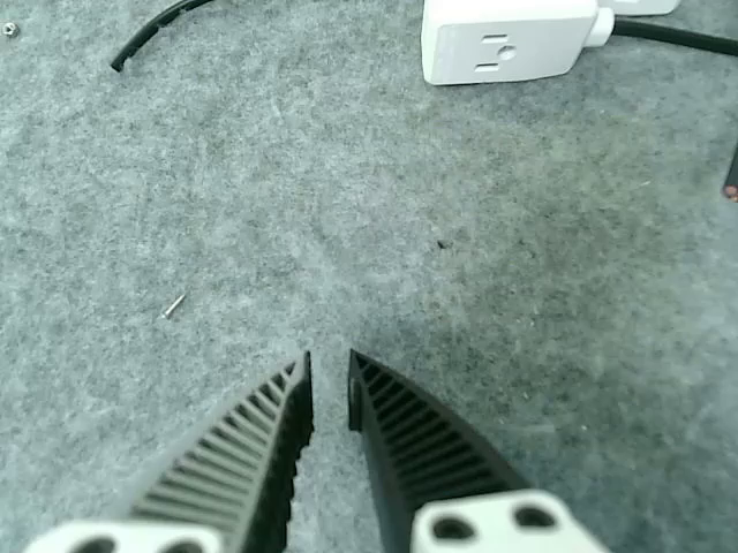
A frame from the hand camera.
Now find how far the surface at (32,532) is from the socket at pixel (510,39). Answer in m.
0.207 m

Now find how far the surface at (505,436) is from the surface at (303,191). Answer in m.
0.099 m

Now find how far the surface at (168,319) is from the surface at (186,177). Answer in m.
0.050 m

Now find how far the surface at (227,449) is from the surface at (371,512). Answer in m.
0.070 m

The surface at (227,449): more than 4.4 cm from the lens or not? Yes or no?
yes

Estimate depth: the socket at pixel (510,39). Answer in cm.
15.9 cm

